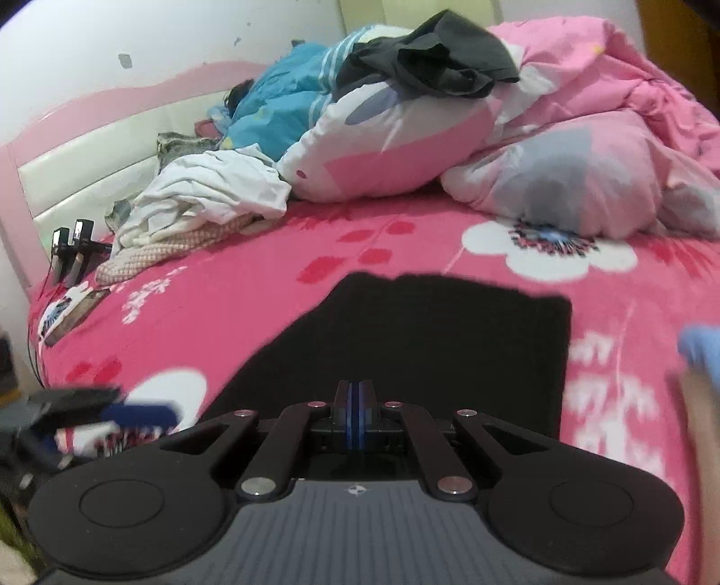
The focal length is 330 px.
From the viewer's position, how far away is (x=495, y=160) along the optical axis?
416mm

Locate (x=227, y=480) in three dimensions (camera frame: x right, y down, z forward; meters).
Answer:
(-0.029, 0.038, 0.064)

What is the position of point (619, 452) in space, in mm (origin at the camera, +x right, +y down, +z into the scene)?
(162, 88, 147)

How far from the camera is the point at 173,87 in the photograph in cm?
98.5

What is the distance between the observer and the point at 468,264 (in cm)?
37.7

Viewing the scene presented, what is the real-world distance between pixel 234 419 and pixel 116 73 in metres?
1.460

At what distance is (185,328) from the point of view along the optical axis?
367mm

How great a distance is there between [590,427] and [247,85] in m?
1.411

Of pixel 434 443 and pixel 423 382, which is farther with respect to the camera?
pixel 423 382

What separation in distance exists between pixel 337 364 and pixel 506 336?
5.17 inches

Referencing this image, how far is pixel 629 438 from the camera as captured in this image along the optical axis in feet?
0.499

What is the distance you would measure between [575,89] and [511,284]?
42.8 cm

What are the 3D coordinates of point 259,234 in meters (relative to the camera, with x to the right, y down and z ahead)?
(-0.181, -0.140, 0.595)

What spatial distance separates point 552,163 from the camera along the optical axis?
13.44 inches

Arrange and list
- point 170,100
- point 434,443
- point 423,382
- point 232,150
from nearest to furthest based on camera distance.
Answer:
point 434,443, point 423,382, point 232,150, point 170,100

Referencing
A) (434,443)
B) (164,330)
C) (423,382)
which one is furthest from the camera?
(164,330)

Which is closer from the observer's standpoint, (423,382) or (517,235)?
(423,382)

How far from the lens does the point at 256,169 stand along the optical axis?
594 mm

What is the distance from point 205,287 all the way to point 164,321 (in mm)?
83

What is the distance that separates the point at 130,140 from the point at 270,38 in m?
0.968

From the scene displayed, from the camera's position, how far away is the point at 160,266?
56.5 cm

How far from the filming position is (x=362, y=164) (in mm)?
503

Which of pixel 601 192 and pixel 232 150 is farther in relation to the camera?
pixel 232 150
